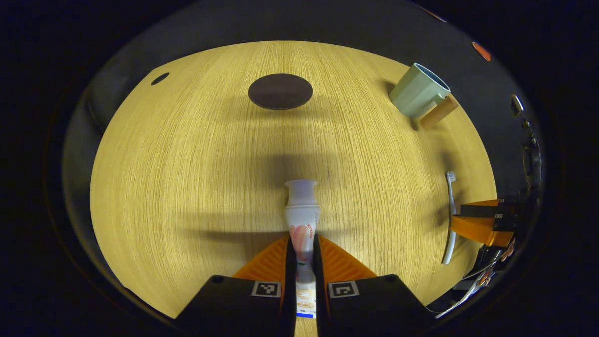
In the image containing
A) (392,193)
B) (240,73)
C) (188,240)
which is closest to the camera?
(188,240)

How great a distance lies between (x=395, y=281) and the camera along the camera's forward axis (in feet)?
0.18

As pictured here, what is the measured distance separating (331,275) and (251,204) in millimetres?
99

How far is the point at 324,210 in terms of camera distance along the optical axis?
0.481 ft

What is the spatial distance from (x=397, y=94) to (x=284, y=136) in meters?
0.21

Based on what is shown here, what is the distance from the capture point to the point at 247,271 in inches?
3.17

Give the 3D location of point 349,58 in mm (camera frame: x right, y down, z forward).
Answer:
(105, -273, 257)

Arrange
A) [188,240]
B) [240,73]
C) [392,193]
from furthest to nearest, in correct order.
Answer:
1. [240,73]
2. [392,193]
3. [188,240]

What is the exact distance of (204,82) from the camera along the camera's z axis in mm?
192

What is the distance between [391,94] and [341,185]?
20.9 cm

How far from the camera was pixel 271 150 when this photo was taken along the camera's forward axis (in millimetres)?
162

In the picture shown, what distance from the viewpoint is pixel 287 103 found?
18.6 centimetres

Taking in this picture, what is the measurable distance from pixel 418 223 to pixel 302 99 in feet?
0.77

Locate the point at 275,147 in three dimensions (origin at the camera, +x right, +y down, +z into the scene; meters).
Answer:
(-0.025, -0.025, 0.163)

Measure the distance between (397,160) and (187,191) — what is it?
0.804ft

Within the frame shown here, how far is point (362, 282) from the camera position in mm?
61

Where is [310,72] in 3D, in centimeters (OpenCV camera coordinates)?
(1.7, -17.9, 21.6)

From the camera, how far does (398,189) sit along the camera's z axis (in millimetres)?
159

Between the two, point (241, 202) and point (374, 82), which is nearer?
point (241, 202)

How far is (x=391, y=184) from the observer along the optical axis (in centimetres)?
16.0

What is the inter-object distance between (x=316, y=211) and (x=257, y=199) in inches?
2.28

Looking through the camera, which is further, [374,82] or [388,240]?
[374,82]

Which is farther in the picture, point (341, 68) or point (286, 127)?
point (341, 68)
